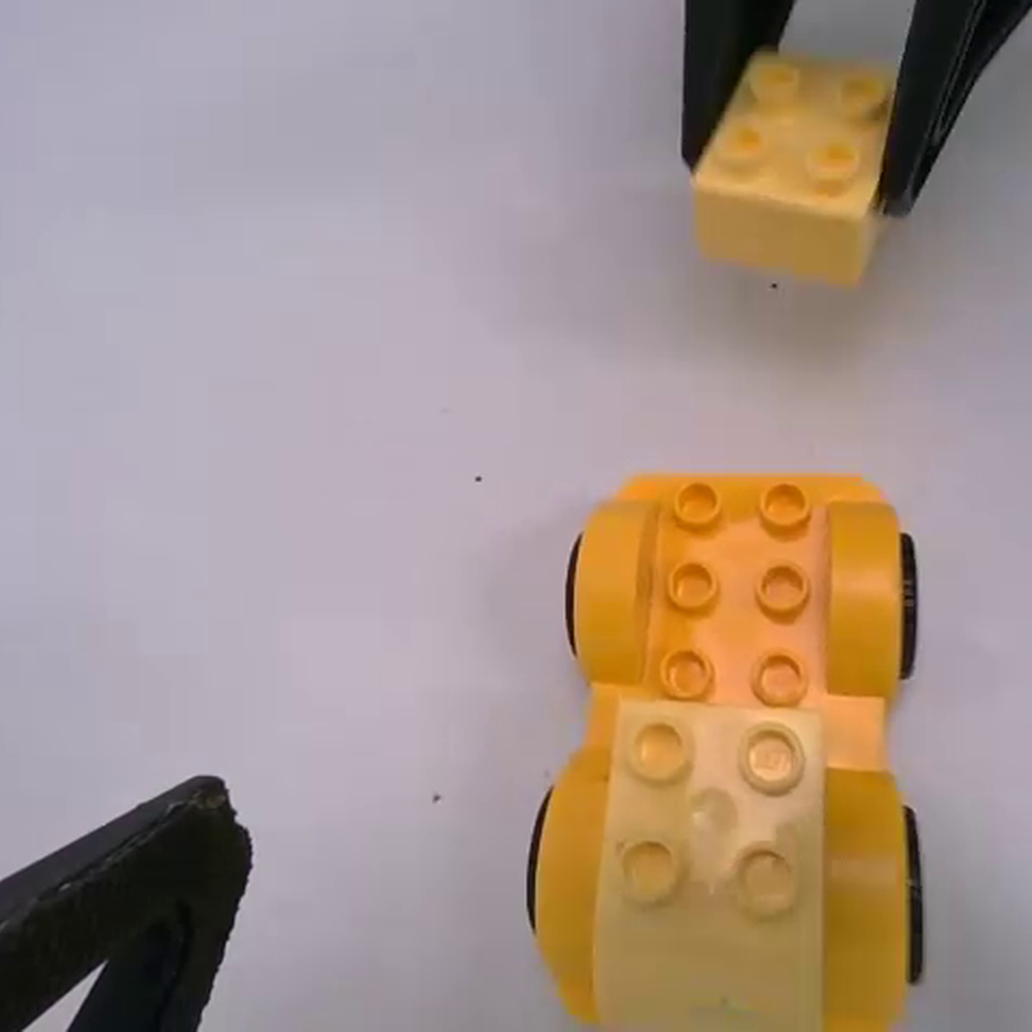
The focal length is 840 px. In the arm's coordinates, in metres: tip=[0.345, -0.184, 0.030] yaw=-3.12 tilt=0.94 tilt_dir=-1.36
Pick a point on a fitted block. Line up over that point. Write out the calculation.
Fitted block: pixel (785, 177)
Where the gripper would land: (690, 848)
Gap right in the image ~ 0.024 m
Gap up in the image ~ 0.107 m
Image right, in the arm's axes = (cos(yaw), sin(yaw)) = (cos(-3.12), sin(-3.12)) = (-1.000, -0.022)
Image up, in the arm's axes = (-sin(yaw), cos(yaw)) = (0.022, -1.000)
Move = gap right * image right + gap up * image up = 0.024 * (-1.000, -0.022) + 0.107 * (0.022, -1.000) = (-0.022, -0.108) m
Goal = tip + move = (0.345, -0.184) + (-0.022, -0.108) = (0.323, -0.292) m
Distance to move = sqrt((-0.022)**2 + (-0.108)**2) = 0.110 m
Lined up already (within 0.02 m)? 0.110 >= 0.02, so no
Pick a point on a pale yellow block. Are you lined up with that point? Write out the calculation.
Pale yellow block: pixel (710, 880)
Where the gripper would land: (690, 848)
Gap right in the image ~ 0.003 m
Gap up in the image ~ -0.004 m
Image right, in the arm's axes = (cos(yaw), sin(yaw)) = (cos(-3.12), sin(-3.12)) = (-1.000, -0.022)
Image up, in the arm's axes = (-sin(yaw), cos(yaw)) = (0.022, -1.000)
Move = gap right * image right + gap up * image up = 0.003 * (-1.000, -0.022) + (-0.004) * (0.022, -1.000) = (-0.003, 0.004) m
Goal = tip + move = (0.345, -0.184) + (-0.003, 0.004) = (0.342, -0.180) m
Distance to move = sqrt((-0.003)**2 + 0.004**2) = 0.005 m
Lined up (within 0.02 m)? 0.005 < 0.02, so yes
